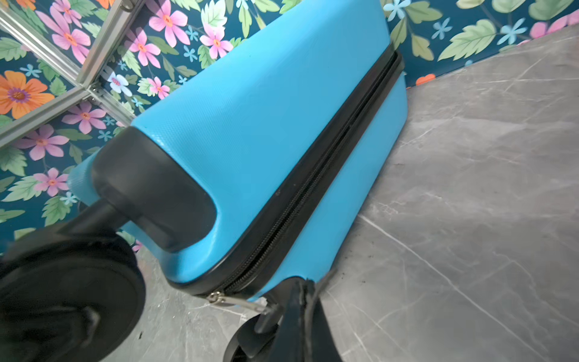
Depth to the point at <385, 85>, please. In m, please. Around 0.245 metres.
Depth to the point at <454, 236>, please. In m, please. Around 0.199 metres.
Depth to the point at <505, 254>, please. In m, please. Around 0.172 metres.
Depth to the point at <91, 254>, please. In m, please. Around 0.094 metres.
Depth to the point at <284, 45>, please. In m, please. Around 0.153 metres.
